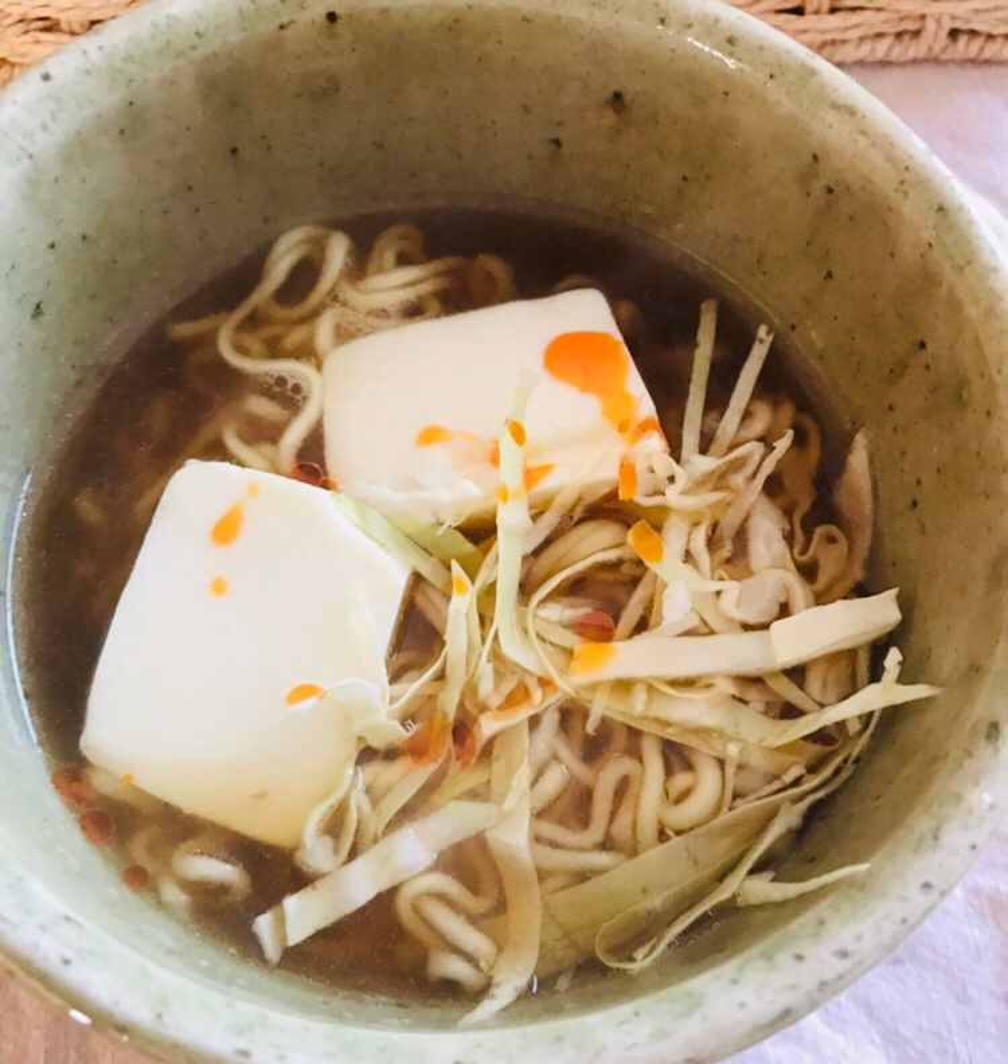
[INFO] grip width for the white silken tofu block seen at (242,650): 43 millimetres
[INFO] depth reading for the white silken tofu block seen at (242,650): 199 millimetres
